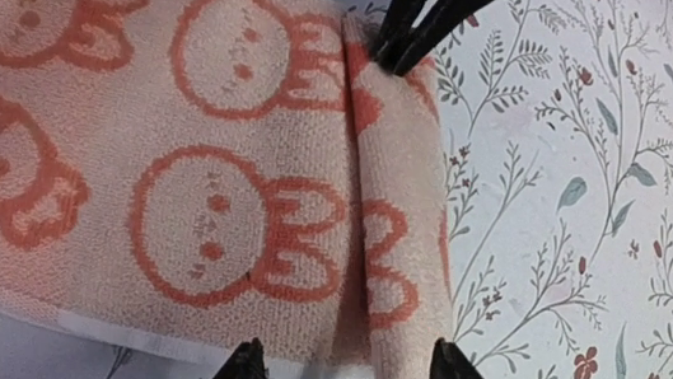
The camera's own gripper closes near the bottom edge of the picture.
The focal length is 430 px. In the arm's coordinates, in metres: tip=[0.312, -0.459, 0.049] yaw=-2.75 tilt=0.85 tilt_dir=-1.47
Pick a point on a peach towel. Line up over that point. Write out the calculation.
Peach towel: pixel (188, 174)
Where the gripper would land: (324, 351)
Gap right in the image: about -0.042 m
Gap up in the image: about 0.051 m
Image right, in the arm's axes = (cos(yaw), sin(yaw)) = (cos(-2.75), sin(-2.75)) = (-0.924, -0.382)
Image up, in the arm's axes = (-sin(yaw), cos(yaw)) = (0.382, -0.924)
Move = gap right * image right + gap up * image up = -0.042 * (-0.924, -0.382) + 0.051 * (0.382, -0.924) = (0.058, -0.031) m
Goal = tip + move = (0.312, -0.459) + (0.058, -0.031) = (0.370, -0.490) m
Length of the move = sqrt(0.058^2 + (-0.031)^2) = 0.066 m
Lined up before moving (within 0.02 m)? 0.066 >= 0.02, so no
